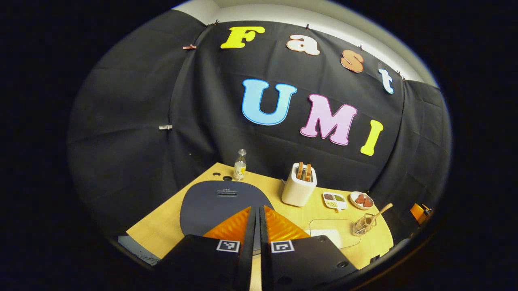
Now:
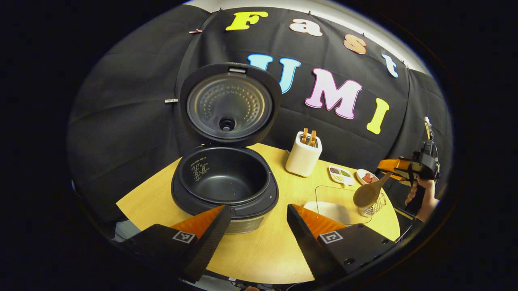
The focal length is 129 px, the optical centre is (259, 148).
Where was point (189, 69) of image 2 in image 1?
[183, 92]
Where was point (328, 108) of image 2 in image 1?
[323, 136]
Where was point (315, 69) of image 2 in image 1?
[311, 95]
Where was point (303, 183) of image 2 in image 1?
[299, 214]
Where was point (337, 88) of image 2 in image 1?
[332, 114]
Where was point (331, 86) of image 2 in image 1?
[327, 113]
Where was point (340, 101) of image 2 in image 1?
[335, 128]
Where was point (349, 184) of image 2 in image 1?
[342, 208]
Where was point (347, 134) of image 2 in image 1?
[340, 159]
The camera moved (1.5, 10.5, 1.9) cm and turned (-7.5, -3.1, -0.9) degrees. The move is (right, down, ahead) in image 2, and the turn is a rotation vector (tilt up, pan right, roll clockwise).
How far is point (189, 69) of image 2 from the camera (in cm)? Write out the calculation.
Match in image 1: (183, 92)
Lens distortion: too large to triangulate
Depth by eye ≈ 66.4 cm
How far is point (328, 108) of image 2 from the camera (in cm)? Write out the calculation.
Match in image 1: (323, 136)
Lens distortion: too large to triangulate
Depth by eye ≈ 67.4 cm
